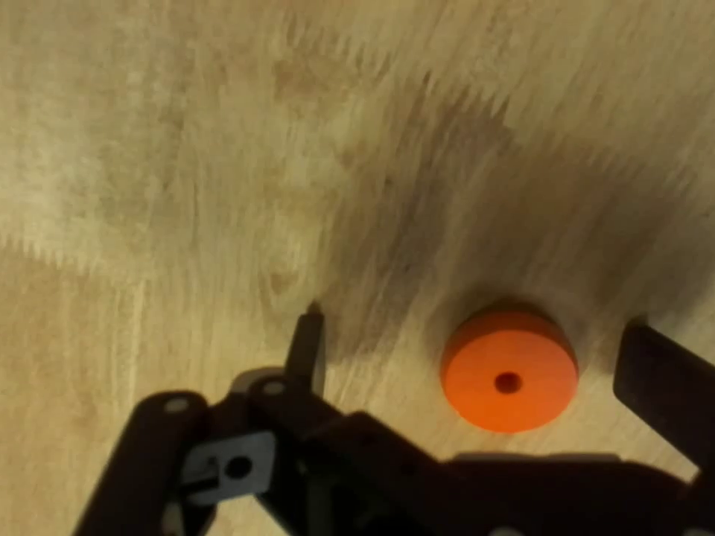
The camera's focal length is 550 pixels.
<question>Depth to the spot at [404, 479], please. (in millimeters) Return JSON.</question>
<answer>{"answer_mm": 81}</answer>
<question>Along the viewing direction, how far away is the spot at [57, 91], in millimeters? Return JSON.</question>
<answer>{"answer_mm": 136}</answer>
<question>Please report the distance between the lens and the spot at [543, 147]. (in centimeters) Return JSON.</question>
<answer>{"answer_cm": 12.9}</answer>
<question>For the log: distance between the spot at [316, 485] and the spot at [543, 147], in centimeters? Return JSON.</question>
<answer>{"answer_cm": 9.1}</answer>
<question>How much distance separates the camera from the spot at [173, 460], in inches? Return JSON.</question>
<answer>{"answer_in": 3.6}</answer>
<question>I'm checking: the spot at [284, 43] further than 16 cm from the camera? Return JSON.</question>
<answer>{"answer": false}</answer>
